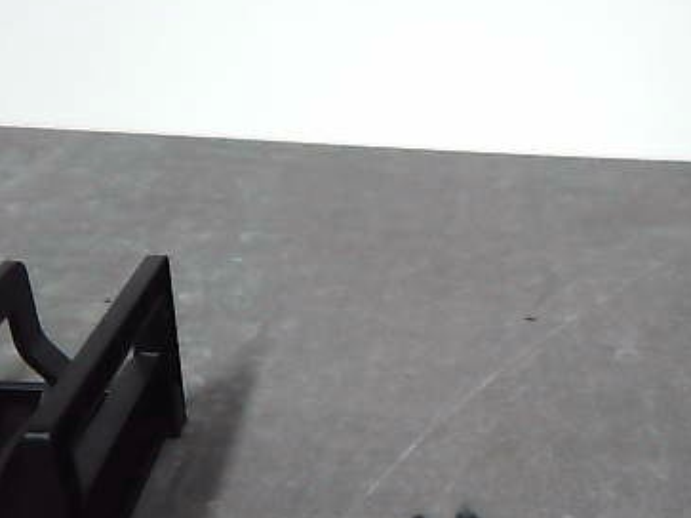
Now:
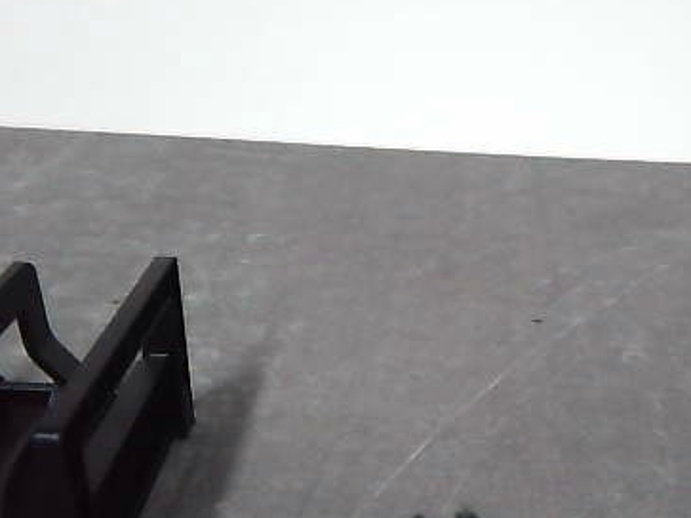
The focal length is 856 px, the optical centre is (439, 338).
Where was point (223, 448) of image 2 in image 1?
[215, 447]
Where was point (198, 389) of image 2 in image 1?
[191, 388]
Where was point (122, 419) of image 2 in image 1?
[113, 418]
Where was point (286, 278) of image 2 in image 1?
[279, 277]
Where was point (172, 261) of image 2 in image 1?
[163, 260]
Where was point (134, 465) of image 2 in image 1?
[125, 464]
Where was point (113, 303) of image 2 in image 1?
[104, 302]
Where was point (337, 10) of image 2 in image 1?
[330, 8]
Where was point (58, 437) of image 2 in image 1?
[48, 436]
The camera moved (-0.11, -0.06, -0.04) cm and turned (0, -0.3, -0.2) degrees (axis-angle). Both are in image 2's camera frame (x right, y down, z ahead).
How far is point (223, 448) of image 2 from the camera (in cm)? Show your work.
Match in image 1: (215, 447)
Lens distortion: small
With the camera's turn undone = (215, 447) rotated by (0, 0.3, 0.2) degrees = (219, 446)
Disparity in x = 219 − 223 = -4 px, too small to triangulate
Estimated depth ≈ 35.5 cm
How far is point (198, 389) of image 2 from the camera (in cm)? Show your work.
Match in image 1: (191, 388)
Lens distortion: small
With the camera's turn undone = (191, 388) rotated by (0, 0.3, 0.2) degrees = (196, 387)
Disparity in x = 196 − 198 = -2 px, too small to triangulate
Estimated depth ≈ 39.1 cm
